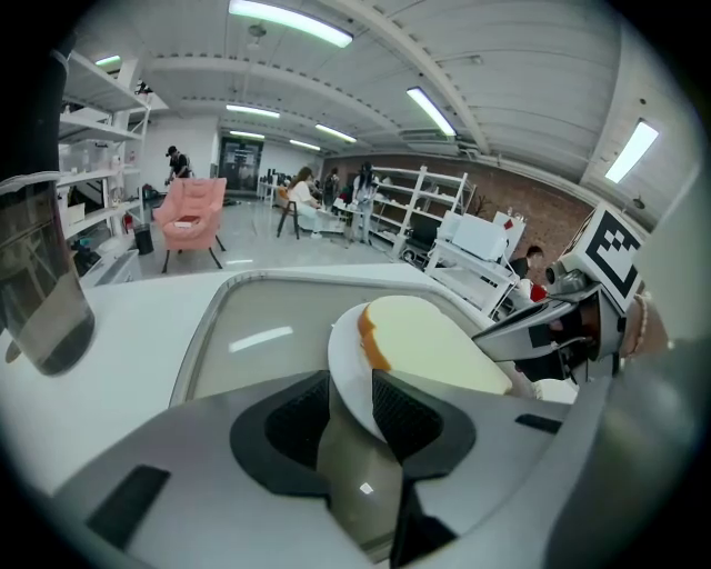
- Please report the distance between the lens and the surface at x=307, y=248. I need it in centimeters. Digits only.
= 252.8
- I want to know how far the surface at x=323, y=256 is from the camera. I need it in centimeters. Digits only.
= 242.6
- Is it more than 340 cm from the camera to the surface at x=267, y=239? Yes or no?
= no
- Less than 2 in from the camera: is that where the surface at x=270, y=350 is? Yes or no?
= no
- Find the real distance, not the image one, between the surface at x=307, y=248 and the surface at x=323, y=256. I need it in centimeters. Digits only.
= 33.6
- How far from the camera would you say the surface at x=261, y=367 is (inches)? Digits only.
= 4.3
